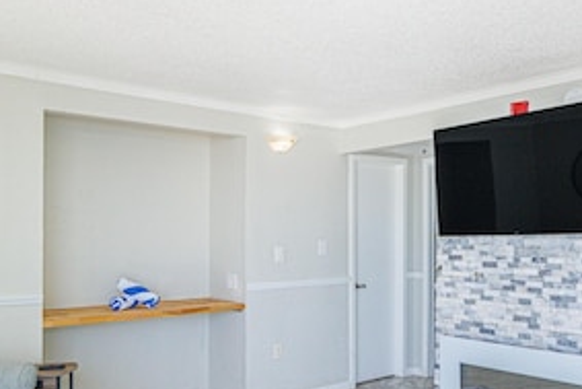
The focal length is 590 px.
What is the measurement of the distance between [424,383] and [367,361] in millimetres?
559

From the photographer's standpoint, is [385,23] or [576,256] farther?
[576,256]

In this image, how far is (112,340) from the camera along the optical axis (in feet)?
14.5

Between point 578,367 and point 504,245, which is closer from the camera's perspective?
point 578,367

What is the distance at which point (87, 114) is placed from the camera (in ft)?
12.9

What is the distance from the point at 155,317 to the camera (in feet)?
14.0

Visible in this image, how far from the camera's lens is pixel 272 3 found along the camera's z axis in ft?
8.50

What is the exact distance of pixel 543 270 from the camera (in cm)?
346

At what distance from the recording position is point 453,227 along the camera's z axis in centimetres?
394

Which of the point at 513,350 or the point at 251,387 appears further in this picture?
the point at 251,387

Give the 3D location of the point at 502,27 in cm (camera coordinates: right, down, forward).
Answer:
(100, -77, 273)

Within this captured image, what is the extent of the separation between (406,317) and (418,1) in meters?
3.57

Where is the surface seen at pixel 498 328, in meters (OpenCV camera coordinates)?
(1.38, 0.88, 3.69)

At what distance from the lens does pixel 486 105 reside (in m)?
3.82

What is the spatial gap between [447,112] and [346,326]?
202 cm

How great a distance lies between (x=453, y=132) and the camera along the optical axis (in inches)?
152

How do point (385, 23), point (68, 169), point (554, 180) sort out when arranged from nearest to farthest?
1. point (385, 23)
2. point (554, 180)
3. point (68, 169)

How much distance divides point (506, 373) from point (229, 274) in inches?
87.2

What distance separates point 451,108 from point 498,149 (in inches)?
24.0

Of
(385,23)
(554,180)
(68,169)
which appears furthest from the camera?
(68,169)

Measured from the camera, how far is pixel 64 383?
4306 millimetres

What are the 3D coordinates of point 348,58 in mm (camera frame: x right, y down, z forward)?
(333, -726, 3282)

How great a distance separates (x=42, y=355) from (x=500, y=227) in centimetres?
292
